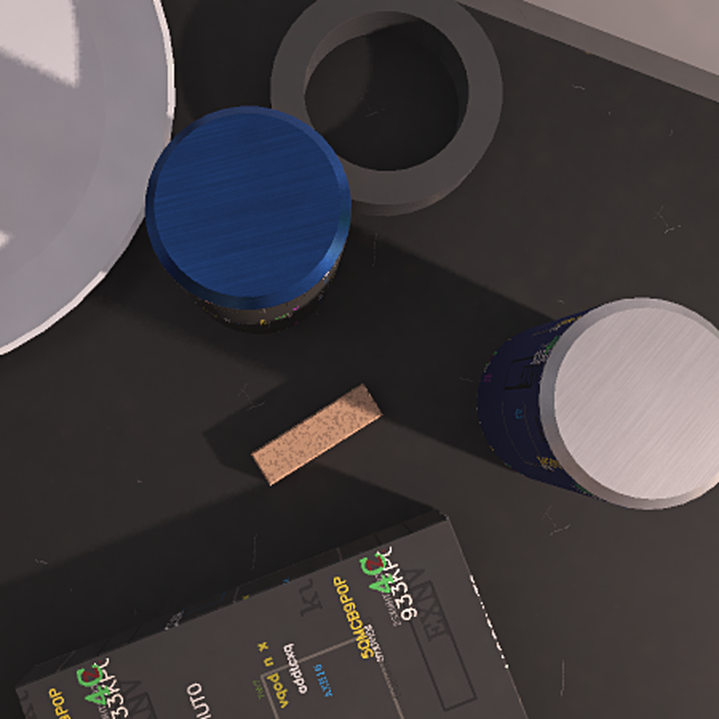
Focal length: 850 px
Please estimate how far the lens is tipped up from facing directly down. Around 5°.
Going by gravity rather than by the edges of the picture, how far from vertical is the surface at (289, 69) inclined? Around 90°.
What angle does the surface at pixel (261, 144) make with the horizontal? Around 0°.
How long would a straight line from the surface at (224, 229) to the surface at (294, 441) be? Around 0.127 m.
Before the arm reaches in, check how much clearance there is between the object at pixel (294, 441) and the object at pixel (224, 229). Around 0.040 m.
